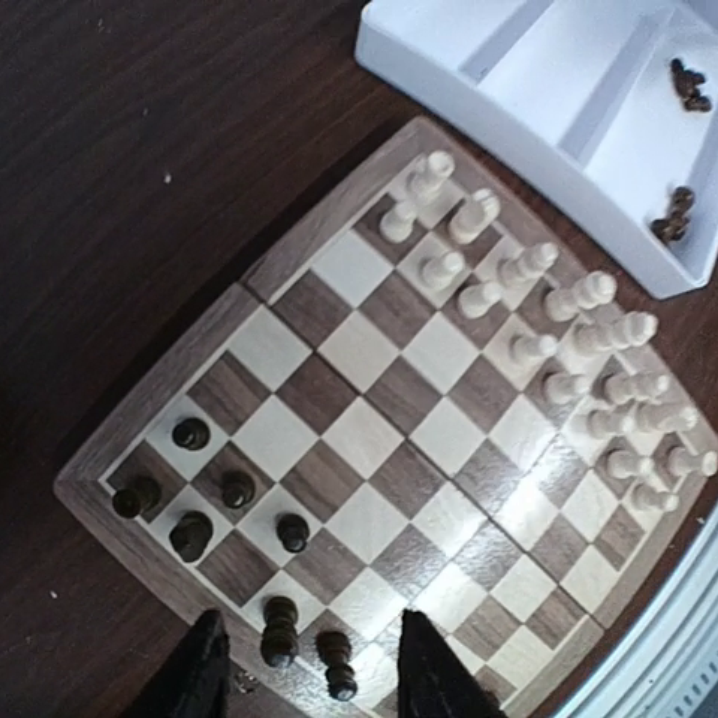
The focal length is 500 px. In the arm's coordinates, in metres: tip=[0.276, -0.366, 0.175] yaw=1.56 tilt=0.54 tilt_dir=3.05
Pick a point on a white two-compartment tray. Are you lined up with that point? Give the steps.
White two-compartment tray: pixel (560, 86)
Spot straight below the gripper: (300, 519)
Gap right in the image ≈ 0.184 m
Gap up in the image ≈ 0.279 m
Image right, in the arm's axes = (cos(yaw), sin(yaw)) = (cos(1.56), sin(1.56)) = (0.011, 1.000)
Image up, in the arm's axes = (-sin(yaw), cos(yaw)) = (-1.000, 0.011)
Move = gap right × image right + gap up × image up = 0.184 × (0.011, 1.000) + 0.279 × (-1.000, 0.011) = (-0.277, 0.187) m
Goal = tip + move = (0.276, -0.366) + (-0.277, 0.187) = (-0.001, -0.179) m
Length of the move = √((-0.277)² + 0.187²) = 0.334 m
Lined up (within 0.02 m)? 0.334 ≥ 0.02, so no
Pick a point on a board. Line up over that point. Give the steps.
Board: pixel (456, 497)
Spot straight below the gripper: (300, 519)
Gap right in the image ≈ 0.078 m
Gap up in the image ≈ 0.009 m
Image right, in the arm's axes = (cos(yaw), sin(yaw)) = (cos(1.56), sin(1.56)) = (0.011, 1.000)
Image up, in the arm's axes = (-sin(yaw), cos(yaw)) = (-1.000, 0.011)
Move = gap right × image right + gap up × image up = 0.078 × (0.011, 1.000) + 0.009 × (-1.000, 0.011) = (-0.008, 0.078) m
Goal = tip + move = (0.276, -0.366) + (-0.008, 0.078) = (0.268, -0.288) m
Length of the move = √((-0.008)² + 0.078²) = 0.078 m
Already lined up (within 0.02 m)? 0.078 ≥ 0.02, so no
